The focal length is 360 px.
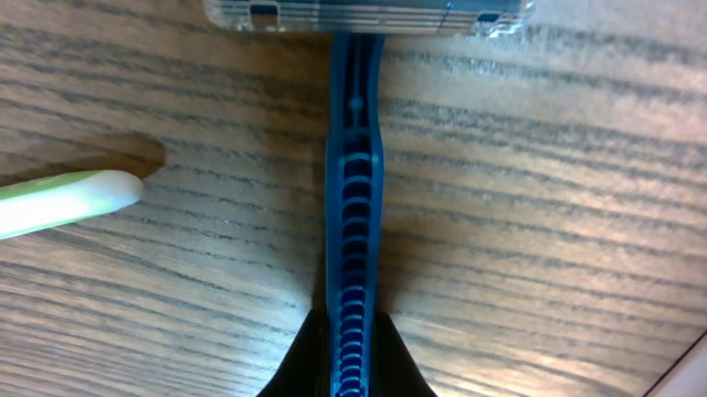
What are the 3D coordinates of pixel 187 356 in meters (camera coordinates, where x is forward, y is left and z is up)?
(0.105, 0.050, -0.046)

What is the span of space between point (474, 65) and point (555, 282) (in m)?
0.062

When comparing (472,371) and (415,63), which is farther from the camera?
(472,371)

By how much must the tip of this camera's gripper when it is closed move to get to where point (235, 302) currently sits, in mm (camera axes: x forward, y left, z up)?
(1, 31, 6)

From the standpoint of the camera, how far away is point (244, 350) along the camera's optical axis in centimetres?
10.4

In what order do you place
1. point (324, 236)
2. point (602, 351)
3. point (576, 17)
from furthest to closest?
point (602, 351), point (324, 236), point (576, 17)

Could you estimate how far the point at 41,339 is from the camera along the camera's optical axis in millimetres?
102

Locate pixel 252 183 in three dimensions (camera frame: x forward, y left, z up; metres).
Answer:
(0.080, 0.023, 0.004)

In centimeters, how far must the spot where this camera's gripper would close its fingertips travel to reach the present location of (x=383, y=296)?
1.2

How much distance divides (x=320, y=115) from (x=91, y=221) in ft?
0.200

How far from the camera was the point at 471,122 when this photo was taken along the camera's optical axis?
0.075 metres

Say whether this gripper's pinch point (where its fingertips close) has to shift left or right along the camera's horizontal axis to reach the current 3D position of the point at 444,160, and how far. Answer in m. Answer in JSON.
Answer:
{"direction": "right", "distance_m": 0.021}

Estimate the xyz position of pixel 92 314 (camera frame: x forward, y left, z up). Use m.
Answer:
(0.098, 0.072, -0.032)

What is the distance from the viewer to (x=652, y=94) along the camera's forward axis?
0.238ft

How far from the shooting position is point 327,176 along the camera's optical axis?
0.075 m

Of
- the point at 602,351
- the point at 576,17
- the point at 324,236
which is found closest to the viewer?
the point at 576,17

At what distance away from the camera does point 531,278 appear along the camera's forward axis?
94 mm

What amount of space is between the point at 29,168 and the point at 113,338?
52 millimetres

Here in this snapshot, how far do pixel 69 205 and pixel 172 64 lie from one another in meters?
0.037

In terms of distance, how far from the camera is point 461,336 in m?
0.103

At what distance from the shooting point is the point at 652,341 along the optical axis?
105mm

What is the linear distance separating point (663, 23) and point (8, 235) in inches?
5.56

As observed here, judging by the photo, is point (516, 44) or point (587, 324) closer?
point (516, 44)

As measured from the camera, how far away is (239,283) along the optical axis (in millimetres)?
93

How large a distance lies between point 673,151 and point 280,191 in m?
0.088

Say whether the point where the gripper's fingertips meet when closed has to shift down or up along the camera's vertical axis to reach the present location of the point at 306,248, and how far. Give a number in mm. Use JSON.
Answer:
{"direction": "up", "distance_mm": 22}

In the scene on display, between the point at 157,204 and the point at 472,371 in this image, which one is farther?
the point at 472,371
